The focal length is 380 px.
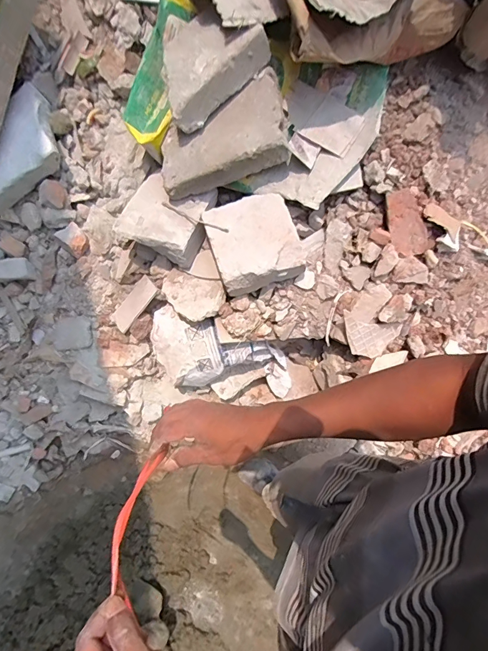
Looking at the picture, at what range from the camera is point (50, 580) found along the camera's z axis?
1074 millimetres

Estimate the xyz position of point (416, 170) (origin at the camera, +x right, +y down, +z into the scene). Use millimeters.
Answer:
(395, -355, 872)

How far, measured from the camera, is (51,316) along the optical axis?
1.102 meters

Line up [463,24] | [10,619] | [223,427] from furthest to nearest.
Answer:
1. [10,619]
2. [463,24]
3. [223,427]

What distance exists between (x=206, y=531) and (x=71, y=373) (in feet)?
2.147

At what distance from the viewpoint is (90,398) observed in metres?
1.099

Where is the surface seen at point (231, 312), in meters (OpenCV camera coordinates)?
(-0.032, -0.032, 0.953)

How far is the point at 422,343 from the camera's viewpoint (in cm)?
97.4

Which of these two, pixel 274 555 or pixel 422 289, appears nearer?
pixel 422 289

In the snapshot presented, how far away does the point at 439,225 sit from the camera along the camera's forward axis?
2.834ft

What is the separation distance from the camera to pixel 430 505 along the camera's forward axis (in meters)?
0.293

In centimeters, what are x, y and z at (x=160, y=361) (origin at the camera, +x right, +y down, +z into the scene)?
(-24.0, 10.3, 108.9)

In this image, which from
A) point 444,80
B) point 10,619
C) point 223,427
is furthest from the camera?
point 10,619

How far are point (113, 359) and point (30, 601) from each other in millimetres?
698

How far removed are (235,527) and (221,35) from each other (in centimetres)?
132.5

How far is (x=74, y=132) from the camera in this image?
1.056 m

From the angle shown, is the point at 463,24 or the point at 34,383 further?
the point at 34,383

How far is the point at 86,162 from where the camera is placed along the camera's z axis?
105.8 cm

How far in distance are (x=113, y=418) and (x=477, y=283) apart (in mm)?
1083

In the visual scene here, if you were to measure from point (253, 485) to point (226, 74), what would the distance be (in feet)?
3.660

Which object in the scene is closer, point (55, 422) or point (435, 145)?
point (435, 145)

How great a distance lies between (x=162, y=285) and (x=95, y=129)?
1.563 feet

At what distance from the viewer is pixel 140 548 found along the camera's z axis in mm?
1152
